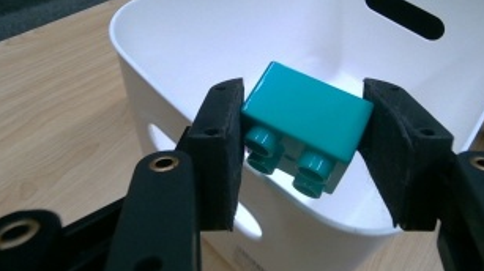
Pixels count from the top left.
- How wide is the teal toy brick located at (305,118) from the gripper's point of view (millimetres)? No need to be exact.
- 30 millimeters
